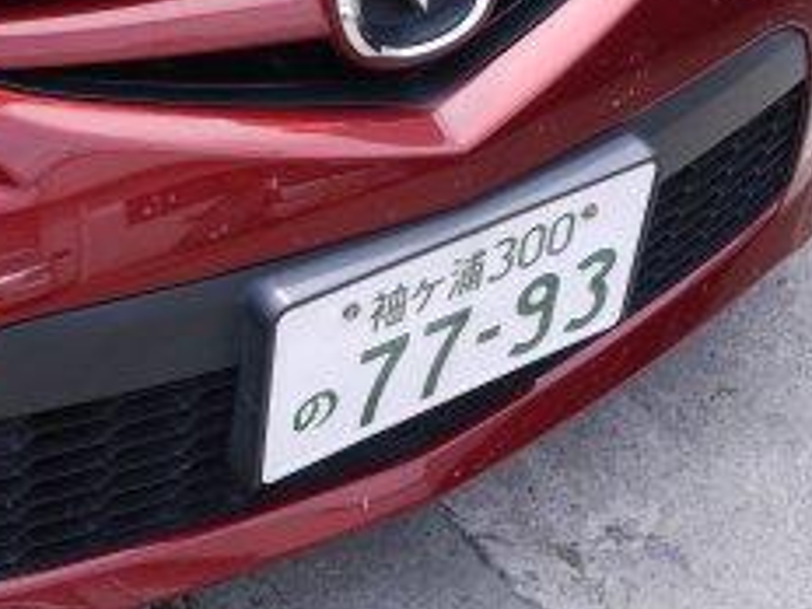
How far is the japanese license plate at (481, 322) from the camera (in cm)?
143.9
